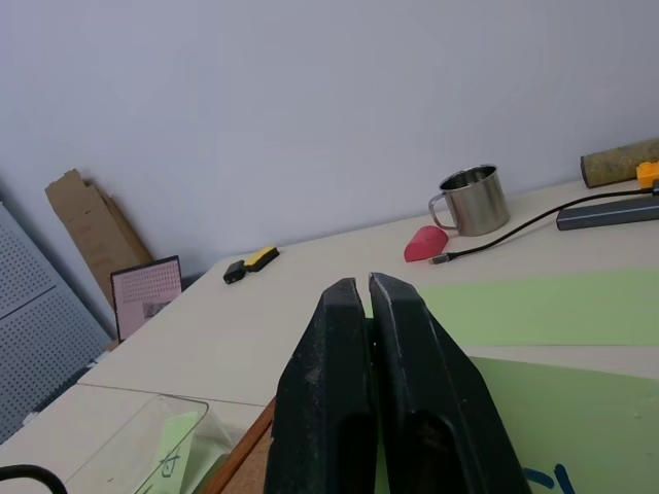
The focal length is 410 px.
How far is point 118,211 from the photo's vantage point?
3.570ft

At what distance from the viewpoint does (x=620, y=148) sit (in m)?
0.477

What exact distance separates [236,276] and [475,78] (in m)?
0.540

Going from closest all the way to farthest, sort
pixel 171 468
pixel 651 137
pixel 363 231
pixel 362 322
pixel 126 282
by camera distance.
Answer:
pixel 362 322 < pixel 171 468 < pixel 651 137 < pixel 363 231 < pixel 126 282

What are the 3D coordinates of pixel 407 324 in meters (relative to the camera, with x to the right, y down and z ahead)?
(0.015, 0.014, 0.073)

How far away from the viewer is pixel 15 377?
1260mm

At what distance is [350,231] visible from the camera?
2.487ft

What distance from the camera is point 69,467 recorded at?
1.456ft

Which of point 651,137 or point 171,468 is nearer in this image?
point 171,468

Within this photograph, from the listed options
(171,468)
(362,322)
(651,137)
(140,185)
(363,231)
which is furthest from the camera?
(140,185)

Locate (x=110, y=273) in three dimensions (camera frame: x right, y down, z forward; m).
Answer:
(-0.648, 0.081, 1.204)

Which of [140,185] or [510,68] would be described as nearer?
[510,68]

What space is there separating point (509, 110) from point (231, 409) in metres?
0.507

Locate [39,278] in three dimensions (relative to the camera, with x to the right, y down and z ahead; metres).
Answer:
(-0.980, 0.110, 1.360)

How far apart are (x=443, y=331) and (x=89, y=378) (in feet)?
2.614

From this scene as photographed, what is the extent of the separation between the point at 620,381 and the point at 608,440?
0.047 feet

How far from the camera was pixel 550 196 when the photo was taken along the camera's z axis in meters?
0.534

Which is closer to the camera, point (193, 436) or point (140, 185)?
point (193, 436)

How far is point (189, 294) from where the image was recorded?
0.853m

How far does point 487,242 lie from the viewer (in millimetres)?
503

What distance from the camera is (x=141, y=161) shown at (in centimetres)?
94.7

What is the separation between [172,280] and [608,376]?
3.403 ft

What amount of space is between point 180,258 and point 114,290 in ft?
0.918
